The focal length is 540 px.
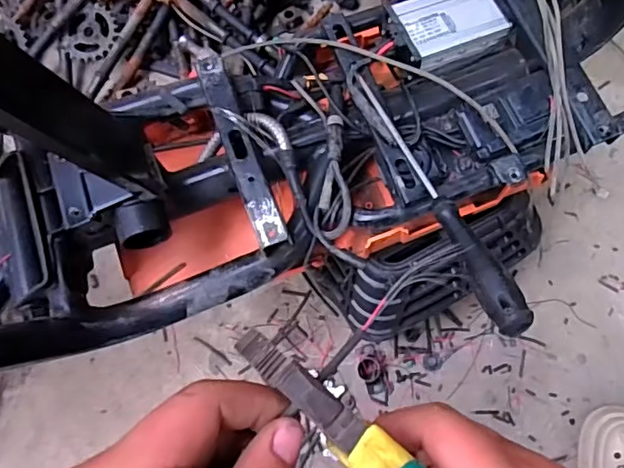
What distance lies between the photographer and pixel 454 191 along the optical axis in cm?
46.5

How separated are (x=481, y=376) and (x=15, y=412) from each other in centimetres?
60.7

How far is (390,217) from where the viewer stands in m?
0.465

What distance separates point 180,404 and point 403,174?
0.303m

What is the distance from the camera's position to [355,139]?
502 mm

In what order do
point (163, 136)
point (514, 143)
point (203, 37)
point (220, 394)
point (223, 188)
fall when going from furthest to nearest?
point (203, 37) > point (163, 136) > point (223, 188) > point (514, 143) > point (220, 394)

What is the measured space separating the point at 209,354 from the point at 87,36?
20.38 inches

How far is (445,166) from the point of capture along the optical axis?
0.493 metres

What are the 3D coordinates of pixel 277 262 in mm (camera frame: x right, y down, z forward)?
(-27, 23, 480)

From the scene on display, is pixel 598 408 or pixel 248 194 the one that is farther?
pixel 598 408

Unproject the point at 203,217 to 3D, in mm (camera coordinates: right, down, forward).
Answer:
(-105, -18, 569)

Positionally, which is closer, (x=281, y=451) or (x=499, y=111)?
(x=281, y=451)

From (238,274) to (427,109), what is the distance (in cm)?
23.3

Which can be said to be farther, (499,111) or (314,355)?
(314,355)

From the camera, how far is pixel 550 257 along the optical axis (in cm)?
72.8

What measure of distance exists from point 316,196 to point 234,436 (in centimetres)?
28.0

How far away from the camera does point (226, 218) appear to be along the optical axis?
56.8 cm

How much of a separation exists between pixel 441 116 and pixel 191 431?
388mm

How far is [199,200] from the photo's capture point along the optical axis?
50.8cm

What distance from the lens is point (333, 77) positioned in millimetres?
526

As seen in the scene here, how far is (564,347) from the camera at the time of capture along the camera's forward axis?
696 millimetres

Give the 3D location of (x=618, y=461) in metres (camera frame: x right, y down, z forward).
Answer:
(0.362, 0.269, 0.603)

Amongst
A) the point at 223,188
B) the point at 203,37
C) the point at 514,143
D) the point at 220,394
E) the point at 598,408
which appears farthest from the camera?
the point at 203,37
